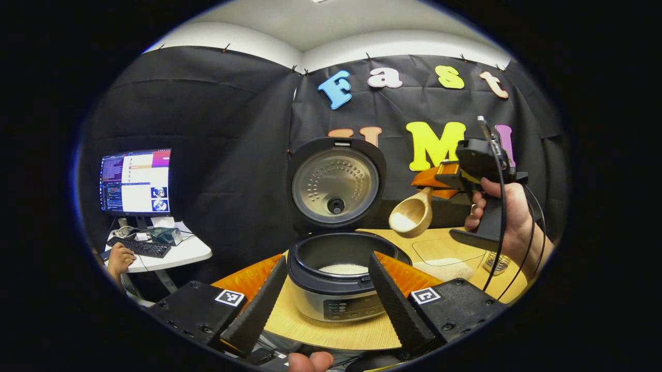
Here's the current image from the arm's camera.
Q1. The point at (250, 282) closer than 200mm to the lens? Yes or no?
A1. yes

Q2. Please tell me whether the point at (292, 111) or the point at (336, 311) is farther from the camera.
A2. Seen from the camera, of the point at (292, 111) and the point at (336, 311) the further one is the point at (292, 111).

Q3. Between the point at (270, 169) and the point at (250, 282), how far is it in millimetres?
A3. Between the point at (250, 282) and the point at (270, 169), the distance is 922mm.

